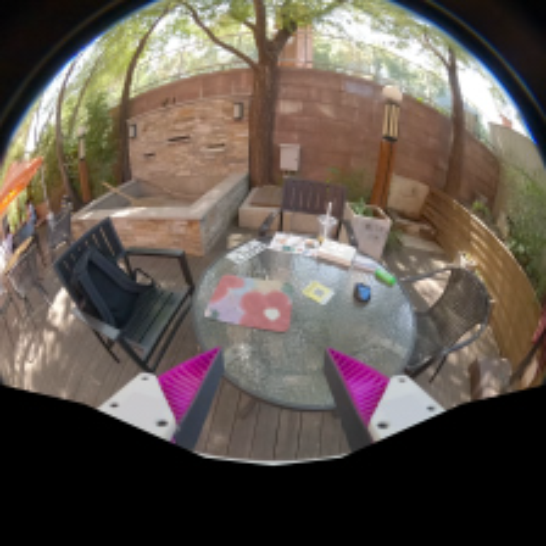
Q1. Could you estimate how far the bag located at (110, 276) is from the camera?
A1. 85.7 cm

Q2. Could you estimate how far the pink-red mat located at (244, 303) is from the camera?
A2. 66.0 cm

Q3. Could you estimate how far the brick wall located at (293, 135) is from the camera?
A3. 298.3 cm

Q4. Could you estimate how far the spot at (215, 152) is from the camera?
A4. 307.4 cm

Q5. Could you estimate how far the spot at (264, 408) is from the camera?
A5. 100.7 cm

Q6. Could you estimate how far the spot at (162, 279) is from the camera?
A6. 180.1 cm

